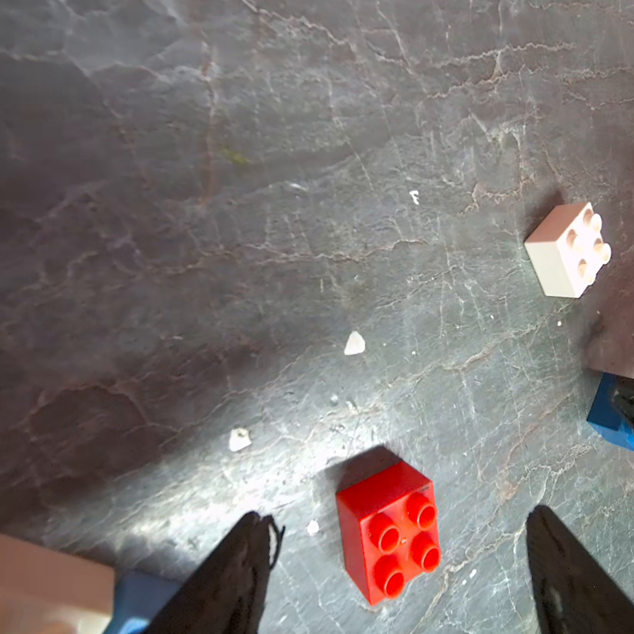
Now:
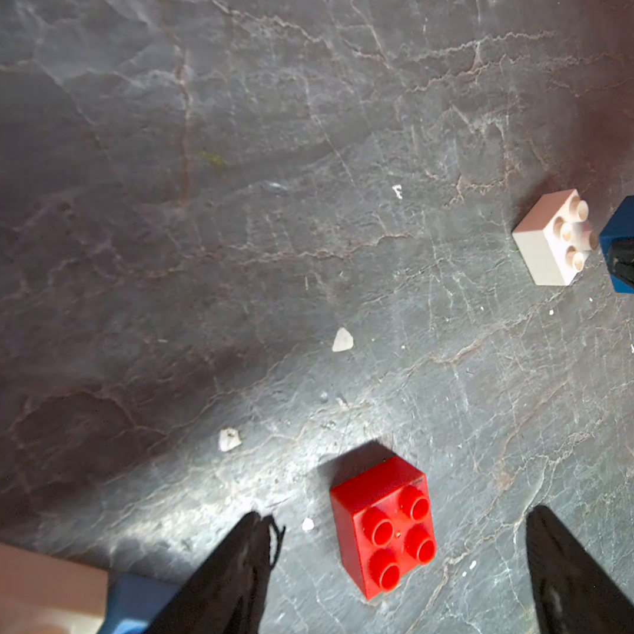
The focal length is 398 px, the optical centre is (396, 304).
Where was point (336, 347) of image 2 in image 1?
[348, 350]
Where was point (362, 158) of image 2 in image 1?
[382, 162]
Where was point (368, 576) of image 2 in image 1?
[373, 581]
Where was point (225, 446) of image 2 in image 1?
[235, 446]
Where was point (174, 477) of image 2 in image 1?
[183, 475]
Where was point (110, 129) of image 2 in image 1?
[136, 123]
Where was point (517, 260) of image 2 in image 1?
[528, 270]
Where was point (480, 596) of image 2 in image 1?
[479, 605]
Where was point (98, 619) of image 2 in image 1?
[105, 617]
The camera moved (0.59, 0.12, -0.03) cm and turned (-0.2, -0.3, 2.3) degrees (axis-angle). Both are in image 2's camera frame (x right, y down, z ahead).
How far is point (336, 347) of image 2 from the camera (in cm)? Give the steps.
Same point in image 1: (348, 350)
Lens distortion: small
Without the rotation = (348, 350) rotated by (0.2, 0.3, -2.3) degrees = (352, 350)
Shift in x = 352 − 336 = 16 px
Pixels from centre = 352 − 396 = -44 px
Depth = (focal length × move right − pixels from centre × move ahead) / shift = (398 × 0.59 − (-44) × (-0.03)) / 16 = (234.82 − 1.32) / 16 = 233.5 / 16 = 14.6 cm
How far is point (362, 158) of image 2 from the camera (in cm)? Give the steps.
Same point in image 1: (382, 162)
Lens distortion: small, but non-square pixels can throw off triangulation
Depth ≈ 14.9 cm
